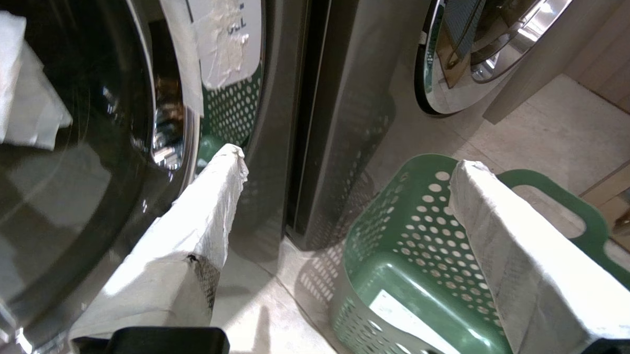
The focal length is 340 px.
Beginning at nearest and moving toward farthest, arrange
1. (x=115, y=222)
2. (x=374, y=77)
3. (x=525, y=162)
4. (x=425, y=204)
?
(x=115, y=222), (x=374, y=77), (x=425, y=204), (x=525, y=162)

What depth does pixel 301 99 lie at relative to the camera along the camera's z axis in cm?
36.2

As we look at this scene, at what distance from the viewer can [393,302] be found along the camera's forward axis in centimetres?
68.9

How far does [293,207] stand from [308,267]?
224 mm

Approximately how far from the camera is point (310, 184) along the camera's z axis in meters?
0.468

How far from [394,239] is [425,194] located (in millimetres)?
140

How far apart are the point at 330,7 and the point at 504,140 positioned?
3.096ft

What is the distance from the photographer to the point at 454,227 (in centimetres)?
55.6

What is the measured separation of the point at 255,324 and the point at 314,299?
119 millimetres

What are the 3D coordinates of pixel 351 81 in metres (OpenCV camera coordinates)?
(0.038, -0.100, 0.357)

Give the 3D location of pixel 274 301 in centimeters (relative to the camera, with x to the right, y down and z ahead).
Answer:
(-7.7, 24.1, 65.9)

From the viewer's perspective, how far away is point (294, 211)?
0.537 metres

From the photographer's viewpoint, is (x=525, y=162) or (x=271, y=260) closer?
(x=271, y=260)

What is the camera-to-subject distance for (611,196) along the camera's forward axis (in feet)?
2.588

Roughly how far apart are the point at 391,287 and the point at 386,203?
23.0 cm

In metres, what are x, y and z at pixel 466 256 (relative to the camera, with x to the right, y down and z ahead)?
(0.257, 0.135, 0.575)

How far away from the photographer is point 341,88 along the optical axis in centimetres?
35.1

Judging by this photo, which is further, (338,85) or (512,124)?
(512,124)

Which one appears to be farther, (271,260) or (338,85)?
(271,260)

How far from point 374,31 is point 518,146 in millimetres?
911

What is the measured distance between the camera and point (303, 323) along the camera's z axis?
2.095 feet

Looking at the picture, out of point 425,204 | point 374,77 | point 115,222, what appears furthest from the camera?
point 425,204

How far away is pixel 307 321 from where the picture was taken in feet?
2.101
